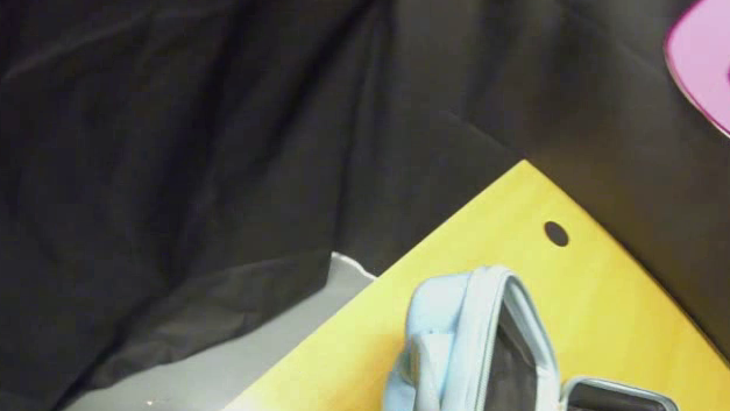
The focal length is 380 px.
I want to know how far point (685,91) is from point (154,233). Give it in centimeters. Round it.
95 centimeters.
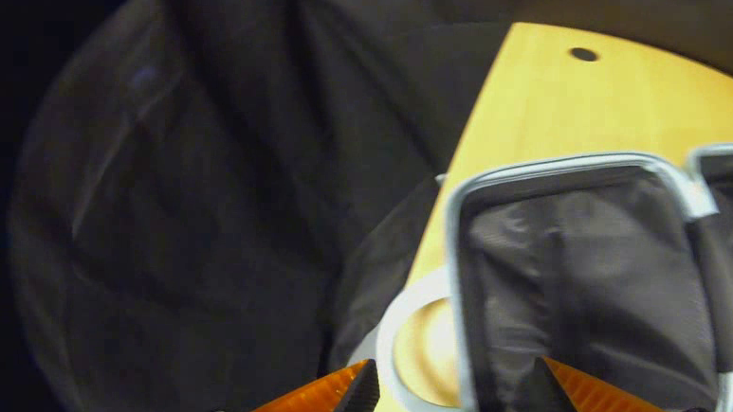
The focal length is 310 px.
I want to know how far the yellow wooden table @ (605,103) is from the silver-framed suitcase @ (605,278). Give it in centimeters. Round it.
29 centimeters.
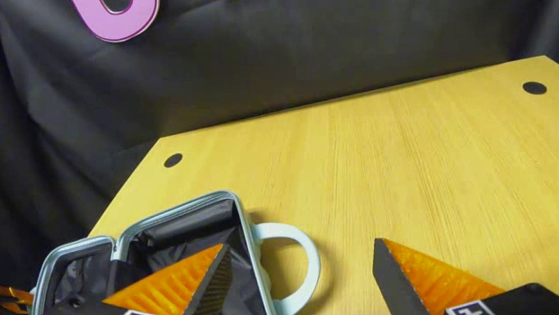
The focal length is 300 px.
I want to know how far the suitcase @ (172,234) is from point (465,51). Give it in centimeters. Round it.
77 centimeters.
